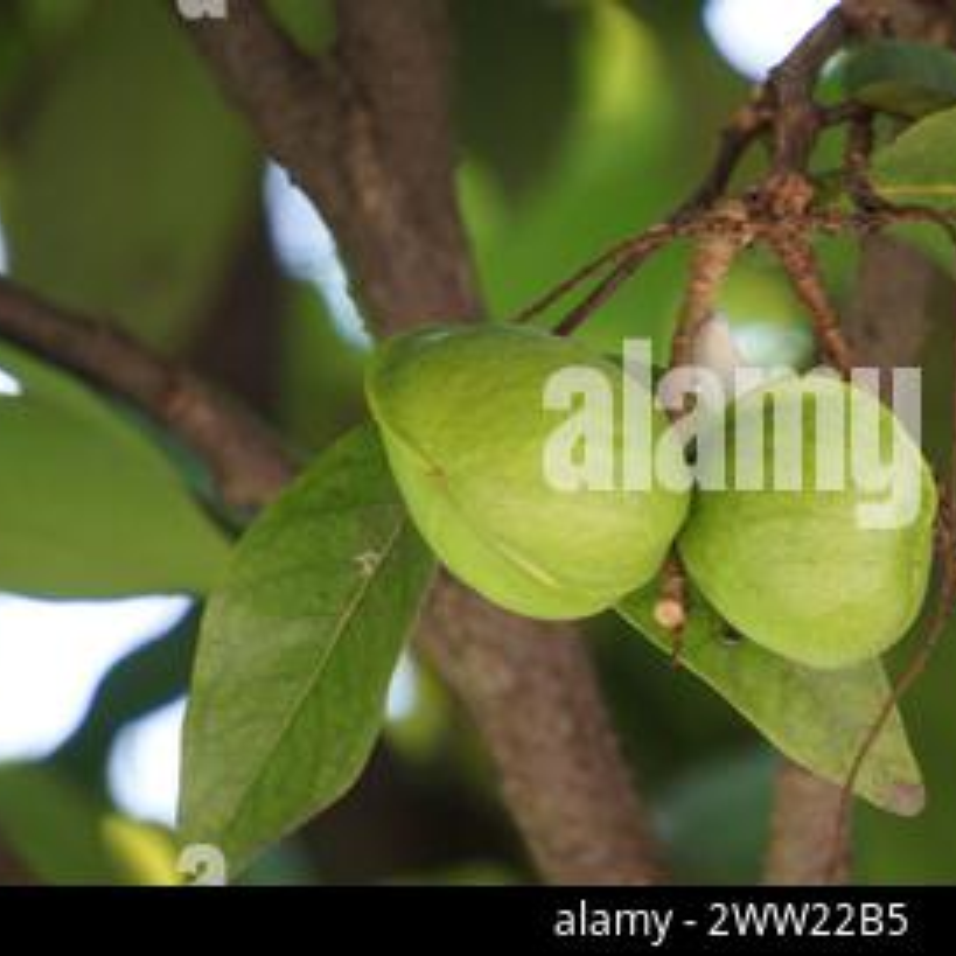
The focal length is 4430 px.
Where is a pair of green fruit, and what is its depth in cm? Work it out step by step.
Position in the image: (621, 530)
Opposite edges: (369, 397), (922, 600)
Size in the image = √((922 − 369)² + (600 − 397)²) = 589 px
Real size ≈ 9.2 cm
Depth = focal length × real size / size in the image = 4430 × 9.2 / 589 = 69.2 cm
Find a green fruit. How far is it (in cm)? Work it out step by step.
Position in the image: (506, 474)
Opposite edges: (386, 344), (646, 583)
Size in the image = √((646 − 386)² + (583 − 344)²) = 353 px
Real size ≈ 5.4 cm
Depth = focal length × real size / size in the image = 4430 × 5.4 / 353 = 67.8 cm
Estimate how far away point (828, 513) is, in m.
0.693
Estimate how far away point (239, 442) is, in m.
0.896
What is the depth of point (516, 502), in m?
0.680
